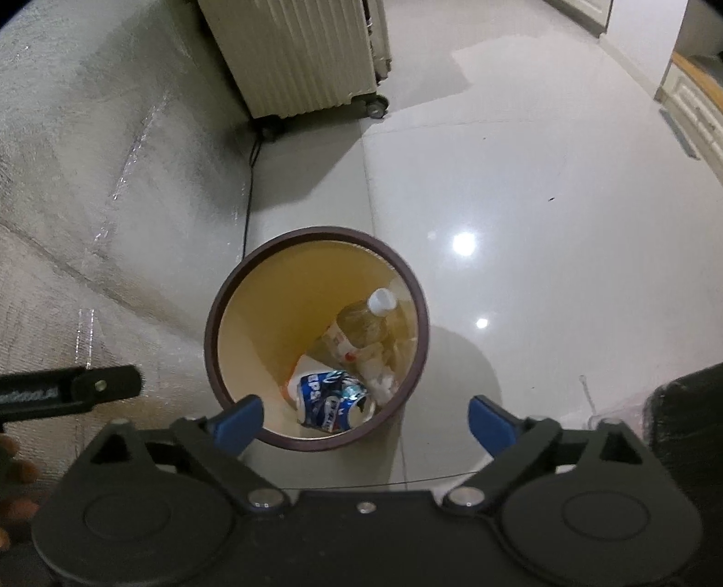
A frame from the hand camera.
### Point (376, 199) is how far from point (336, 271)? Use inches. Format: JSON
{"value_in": 13.7}

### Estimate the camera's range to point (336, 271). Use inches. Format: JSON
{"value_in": 16.7}

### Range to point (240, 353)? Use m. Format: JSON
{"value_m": 0.402}

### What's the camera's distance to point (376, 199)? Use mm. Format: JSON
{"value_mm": 719}

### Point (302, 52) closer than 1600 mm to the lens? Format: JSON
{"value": true}

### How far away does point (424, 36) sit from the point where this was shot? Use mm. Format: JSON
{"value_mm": 1037}

